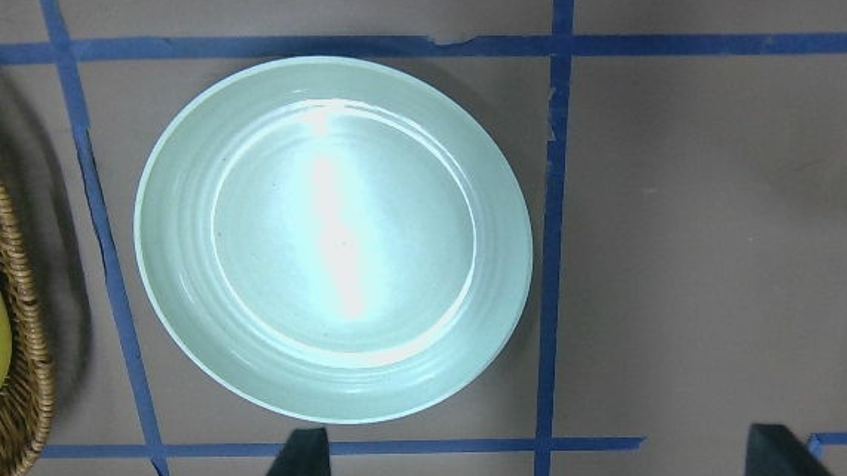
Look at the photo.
Query: tcp to the plate at [334, 243] along the approach axis, how far
Tell me briefly.
Result: It's 21.0 cm.
Query: The basket at [27, 387] sideways from the fingers: how far? Tell me briefly.
Result: From here, 26.7 cm to the left.
Query: In tool terms, how much left/right and up/down until the tool tip points at the plate at [334, 243]? Tell me briefly.
Result: It needs 9.6 cm to the left and 1.2 cm up.
